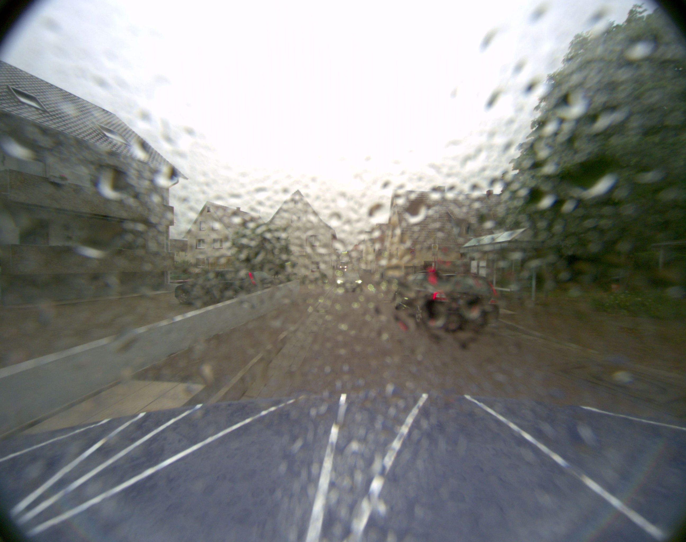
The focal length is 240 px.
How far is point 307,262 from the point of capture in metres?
26.3

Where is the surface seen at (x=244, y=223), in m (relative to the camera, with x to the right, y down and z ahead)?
(-15.36, -7.65, 36.91)

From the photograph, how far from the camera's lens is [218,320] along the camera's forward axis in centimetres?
482

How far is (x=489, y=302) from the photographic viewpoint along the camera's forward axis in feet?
17.3

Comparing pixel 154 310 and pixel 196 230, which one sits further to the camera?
pixel 196 230

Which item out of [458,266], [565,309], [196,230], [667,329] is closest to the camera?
[667,329]

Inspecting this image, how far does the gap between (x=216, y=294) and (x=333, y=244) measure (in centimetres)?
2248

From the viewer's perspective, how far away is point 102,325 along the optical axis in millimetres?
7231

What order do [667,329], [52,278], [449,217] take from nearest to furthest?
[667,329], [52,278], [449,217]

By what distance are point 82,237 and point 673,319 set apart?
75.6 ft

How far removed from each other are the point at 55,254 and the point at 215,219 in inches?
1000

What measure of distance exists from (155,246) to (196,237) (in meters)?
22.4

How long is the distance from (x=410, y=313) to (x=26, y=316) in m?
13.0

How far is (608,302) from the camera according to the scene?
24.2 ft

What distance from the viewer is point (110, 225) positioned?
42.5 ft

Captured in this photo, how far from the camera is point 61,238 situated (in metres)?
11.3

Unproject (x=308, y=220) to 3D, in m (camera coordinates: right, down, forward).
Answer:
(-3.88, -5.72, 26.16)

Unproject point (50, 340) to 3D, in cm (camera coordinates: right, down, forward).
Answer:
(-710, 162, 581)

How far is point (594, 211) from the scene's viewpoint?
7080 millimetres

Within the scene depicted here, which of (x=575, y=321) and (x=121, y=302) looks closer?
(x=575, y=321)

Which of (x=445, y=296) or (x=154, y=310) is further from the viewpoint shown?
(x=154, y=310)

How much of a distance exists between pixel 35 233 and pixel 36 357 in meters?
10.2

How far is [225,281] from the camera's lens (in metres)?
9.85
